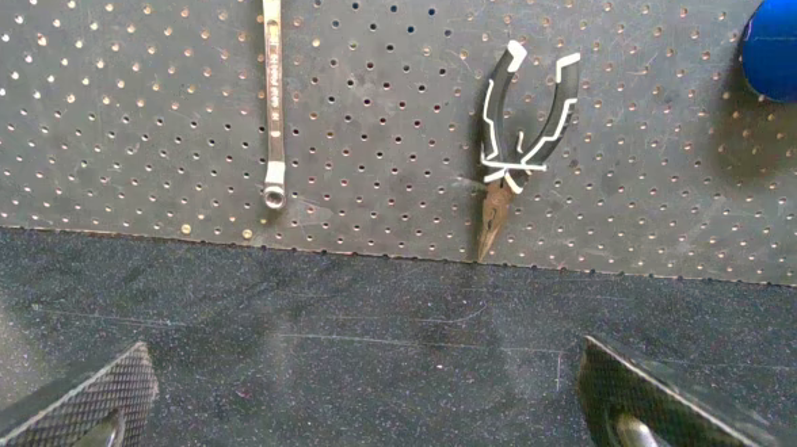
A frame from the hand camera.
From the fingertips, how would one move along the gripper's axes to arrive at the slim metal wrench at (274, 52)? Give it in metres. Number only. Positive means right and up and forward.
(-0.069, 0.034, 0.237)
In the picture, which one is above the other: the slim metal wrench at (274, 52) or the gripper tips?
the slim metal wrench at (274, 52)
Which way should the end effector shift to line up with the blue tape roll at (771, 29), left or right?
right
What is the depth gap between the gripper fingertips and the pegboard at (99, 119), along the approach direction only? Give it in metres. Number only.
0.244
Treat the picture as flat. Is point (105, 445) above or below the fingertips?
below
